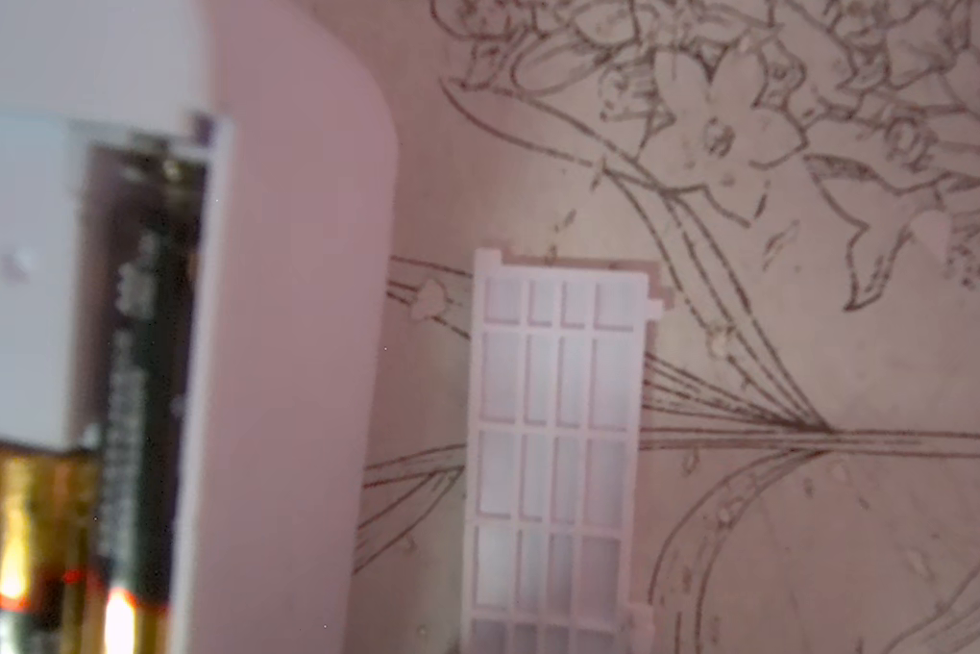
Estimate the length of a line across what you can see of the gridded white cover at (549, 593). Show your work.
Real size ≈ 2.4 cm
Opposite edges: (464, 586), (625, 600)
Size in pixels = sqrt((625 - 464)^2 + (600 - 586)^2) = 162 px
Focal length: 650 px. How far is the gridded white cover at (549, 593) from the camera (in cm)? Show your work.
Depth = focal length * real size / size in pixels = 650 * 2.4 / 162 = 9.6 cm
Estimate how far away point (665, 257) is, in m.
0.091
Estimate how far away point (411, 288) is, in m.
0.094
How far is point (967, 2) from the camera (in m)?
0.084
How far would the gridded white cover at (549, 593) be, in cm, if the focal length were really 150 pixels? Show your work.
Depth = focal length * real size / size in pixels = 150 * 2.4 / 162 = 2.2 cm
